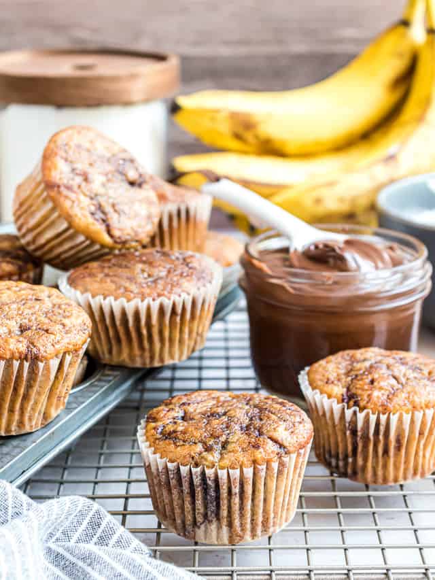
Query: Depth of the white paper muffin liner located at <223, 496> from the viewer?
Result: roughly 0.460 m
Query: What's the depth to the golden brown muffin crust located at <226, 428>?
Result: roughly 0.472 m
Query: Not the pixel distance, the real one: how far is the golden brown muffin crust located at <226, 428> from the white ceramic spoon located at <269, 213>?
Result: roughly 0.152 m
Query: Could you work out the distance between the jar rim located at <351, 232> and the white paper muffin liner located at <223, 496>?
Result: roughly 0.203 m
